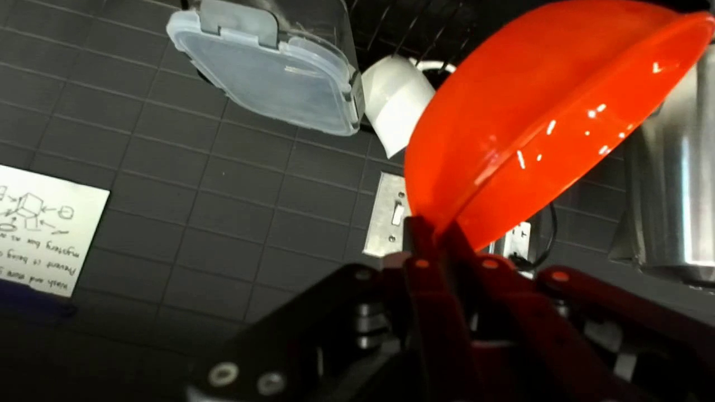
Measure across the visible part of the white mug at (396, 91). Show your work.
Physical size ~ 9.5 cm
Opposite edges: (381, 142), (406, 59)
Size in pixels = sqrt((406 - 381)**2 + (142 - 59)**2) = 87 px
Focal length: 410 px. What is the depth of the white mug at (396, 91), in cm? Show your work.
Depth = focal length * physical size / size in pixels = 410 * 9.5 / 87 = 44.8 cm
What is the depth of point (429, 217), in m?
0.163
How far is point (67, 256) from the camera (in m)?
0.486
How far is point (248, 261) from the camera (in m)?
0.509
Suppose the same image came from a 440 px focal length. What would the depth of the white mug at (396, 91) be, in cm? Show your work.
Depth = focal length * physical size / size in pixels = 440 * 9.5 / 87 = 48.0 cm
